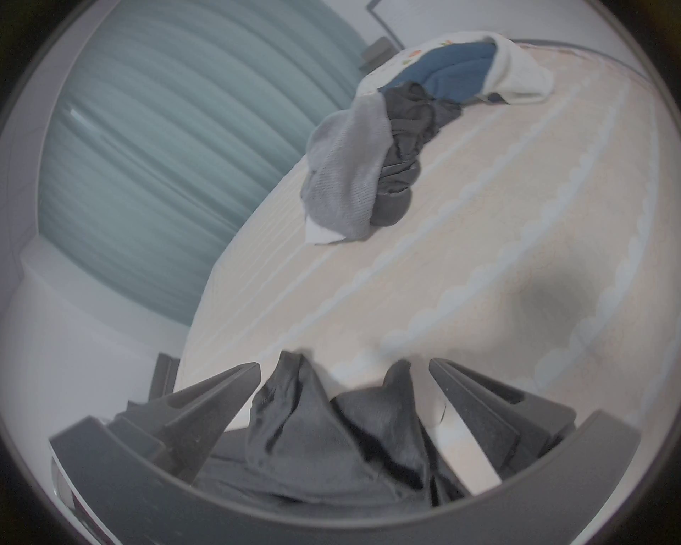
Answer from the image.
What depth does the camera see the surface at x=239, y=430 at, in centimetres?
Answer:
approximately 20.3 cm
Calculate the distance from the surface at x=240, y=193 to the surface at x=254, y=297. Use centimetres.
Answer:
approximately 121.5 cm
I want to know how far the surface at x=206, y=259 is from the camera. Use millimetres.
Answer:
approximately 1493 mm
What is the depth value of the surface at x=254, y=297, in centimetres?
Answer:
approximately 38.1 cm
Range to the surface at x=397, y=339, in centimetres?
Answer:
approximately 14.3 cm
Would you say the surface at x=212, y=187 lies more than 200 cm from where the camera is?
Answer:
nope
